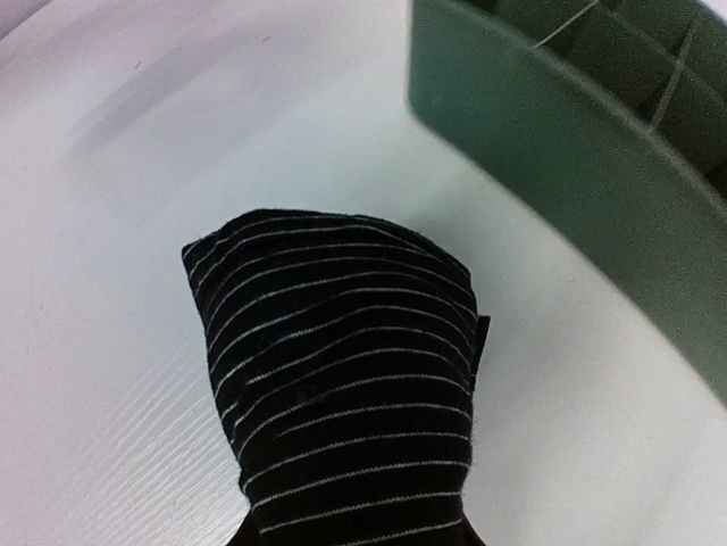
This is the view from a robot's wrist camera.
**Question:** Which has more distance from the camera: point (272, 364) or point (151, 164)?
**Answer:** point (151, 164)

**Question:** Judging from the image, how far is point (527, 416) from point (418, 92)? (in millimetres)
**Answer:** approximately 157 mm

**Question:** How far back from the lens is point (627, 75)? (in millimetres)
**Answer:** approximately 171 mm

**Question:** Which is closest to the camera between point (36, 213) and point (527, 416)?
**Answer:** point (527, 416)

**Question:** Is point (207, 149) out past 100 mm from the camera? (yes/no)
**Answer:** yes

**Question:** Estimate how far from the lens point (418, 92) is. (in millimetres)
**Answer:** approximately 175 mm

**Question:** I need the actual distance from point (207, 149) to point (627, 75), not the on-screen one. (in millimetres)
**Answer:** approximately 246 mm

